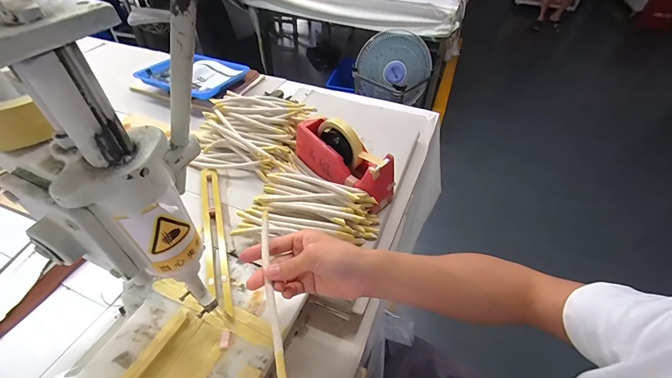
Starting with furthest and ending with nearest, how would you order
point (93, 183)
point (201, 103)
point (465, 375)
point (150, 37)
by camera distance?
point (150, 37), point (201, 103), point (465, 375), point (93, 183)

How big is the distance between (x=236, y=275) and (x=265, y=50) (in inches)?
75.27

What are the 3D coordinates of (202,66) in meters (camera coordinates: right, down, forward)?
(-0.402, -0.368, 0.934)

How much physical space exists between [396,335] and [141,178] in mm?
447

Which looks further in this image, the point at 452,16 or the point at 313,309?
the point at 452,16

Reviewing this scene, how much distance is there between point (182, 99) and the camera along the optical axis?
28.4 cm

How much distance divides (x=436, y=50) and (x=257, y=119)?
151.3cm

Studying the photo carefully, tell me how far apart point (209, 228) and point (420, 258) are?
0.34 m

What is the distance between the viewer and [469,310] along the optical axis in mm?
379

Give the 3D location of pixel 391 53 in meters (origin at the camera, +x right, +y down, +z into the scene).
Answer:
(0.288, -0.700, 1.610)

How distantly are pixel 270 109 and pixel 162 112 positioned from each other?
1.332 feet

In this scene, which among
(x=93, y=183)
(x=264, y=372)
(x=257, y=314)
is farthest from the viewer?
(x=257, y=314)

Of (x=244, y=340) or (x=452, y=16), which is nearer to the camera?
(x=244, y=340)

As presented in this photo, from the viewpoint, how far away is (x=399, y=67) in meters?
1.62

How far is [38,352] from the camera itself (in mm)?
445

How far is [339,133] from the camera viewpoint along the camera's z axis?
1.736ft

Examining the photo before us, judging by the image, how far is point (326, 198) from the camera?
0.51 m

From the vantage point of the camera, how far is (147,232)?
0.855ft

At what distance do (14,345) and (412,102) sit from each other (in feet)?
5.67

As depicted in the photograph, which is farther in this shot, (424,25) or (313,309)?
(424,25)

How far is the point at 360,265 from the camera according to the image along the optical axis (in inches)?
13.87

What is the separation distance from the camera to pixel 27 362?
435 millimetres

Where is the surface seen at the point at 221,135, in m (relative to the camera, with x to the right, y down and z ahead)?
(-0.235, -0.110, 0.641)
